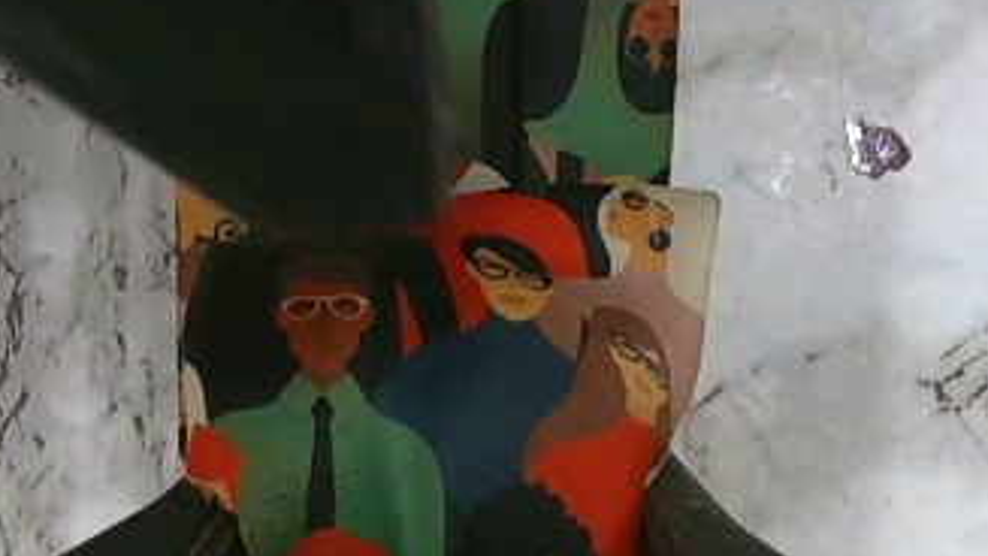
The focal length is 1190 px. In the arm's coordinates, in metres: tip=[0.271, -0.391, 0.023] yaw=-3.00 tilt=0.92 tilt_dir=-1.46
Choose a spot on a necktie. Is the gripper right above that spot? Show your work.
Necktie: pixel (318, 506)
Where the gripper would land: (462, 459)
Gap right in the image: about -0.013 m
Gap up in the image: about -0.001 m
Image right, in the arm's axes = (cos(yaw), sin(yaw)) = (cos(-3.00), sin(-3.00)) = (-0.990, -0.141)
Image up, in the arm's axes = (-sin(yaw), cos(yaw)) = (0.141, -0.990)
Move = gap right * image right + gap up * image up = -0.013 * (-0.990, -0.141) + (-0.001) * (0.141, -0.990) = (0.013, 0.003) m
Goal = tip + move = (0.271, -0.391) + (0.013, 0.003) = (0.284, -0.388) m
Distance to move = sqrt(0.013^2 + 0.003^2) = 0.013 m
Lined up (within 0.02 m)? 0.013 < 0.02, so yes
